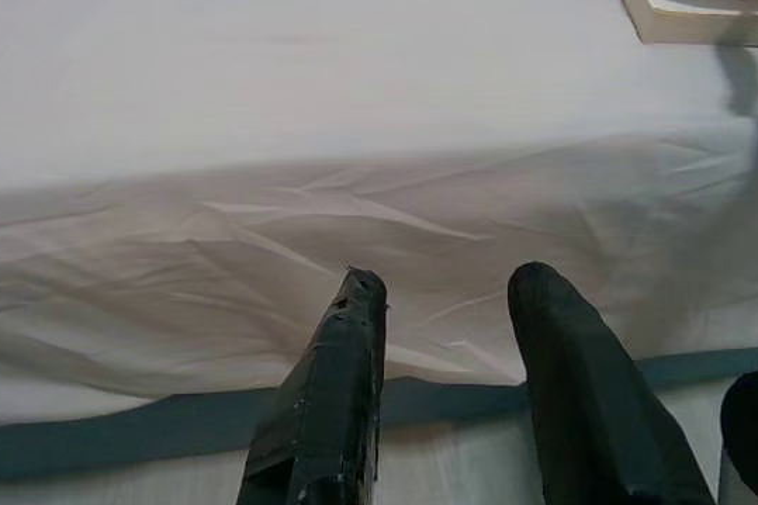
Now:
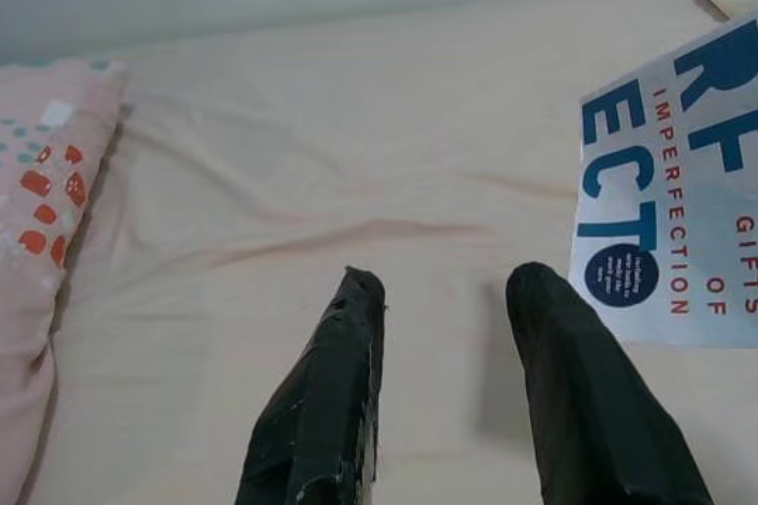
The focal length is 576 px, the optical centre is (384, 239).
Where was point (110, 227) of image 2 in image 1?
out of view
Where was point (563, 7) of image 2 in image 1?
out of view
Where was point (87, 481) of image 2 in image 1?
out of view
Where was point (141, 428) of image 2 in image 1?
out of view
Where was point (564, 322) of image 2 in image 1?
on the gripper
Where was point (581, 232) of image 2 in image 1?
out of view
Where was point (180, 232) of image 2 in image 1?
out of view
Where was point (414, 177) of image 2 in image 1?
out of view
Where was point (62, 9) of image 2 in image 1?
out of view
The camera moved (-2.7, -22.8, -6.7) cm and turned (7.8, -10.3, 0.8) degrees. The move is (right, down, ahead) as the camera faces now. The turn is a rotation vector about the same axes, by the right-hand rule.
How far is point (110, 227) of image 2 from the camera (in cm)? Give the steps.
Match in image 1: out of view, so can't triangulate
Depth by eye ≈ 63.1 cm
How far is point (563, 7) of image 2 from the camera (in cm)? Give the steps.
Match in image 1: out of view, so can't triangulate
Depth by eye ≈ 88.2 cm
